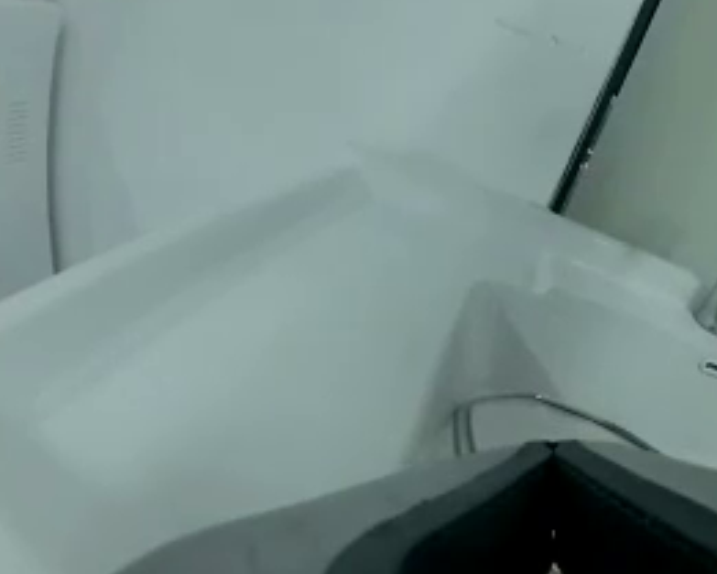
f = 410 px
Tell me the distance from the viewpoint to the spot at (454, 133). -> Approximately 19.1 in.
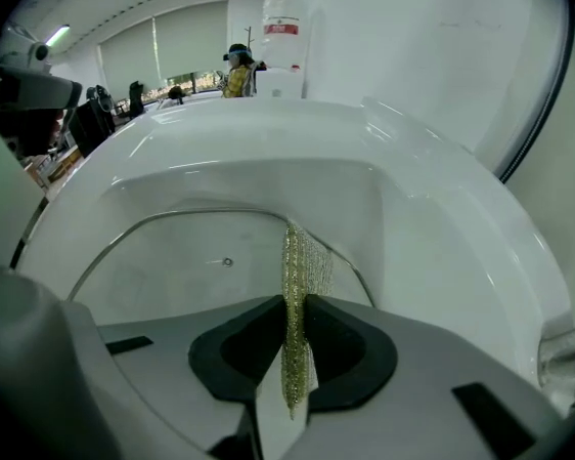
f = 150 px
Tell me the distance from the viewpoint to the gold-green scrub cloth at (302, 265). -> Approximately 4.3 in.
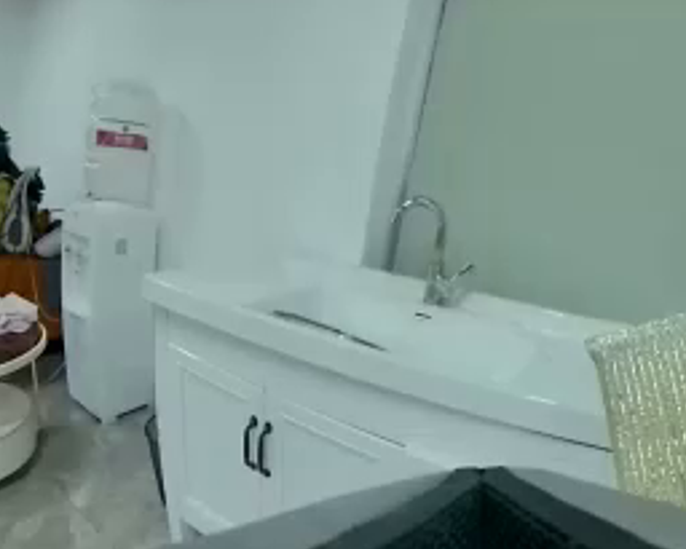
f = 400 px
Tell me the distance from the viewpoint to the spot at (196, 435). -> Approximately 36.6 in.
